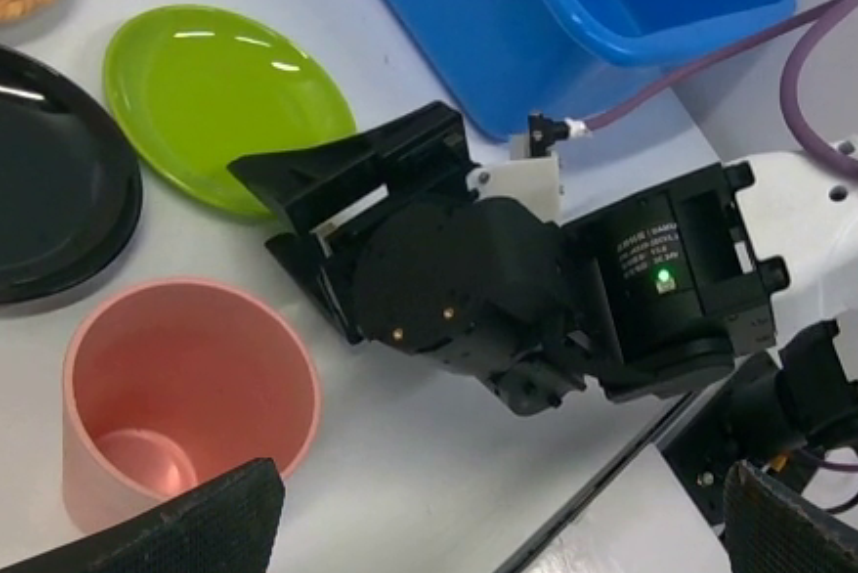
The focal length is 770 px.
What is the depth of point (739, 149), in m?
0.830
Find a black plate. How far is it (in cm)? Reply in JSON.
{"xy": [22, 175], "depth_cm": 37.8}
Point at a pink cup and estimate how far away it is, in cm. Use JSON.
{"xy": [190, 384], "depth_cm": 33.2}
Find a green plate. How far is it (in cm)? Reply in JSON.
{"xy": [208, 87], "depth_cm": 46.7}
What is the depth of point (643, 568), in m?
0.522
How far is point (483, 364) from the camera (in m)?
0.304
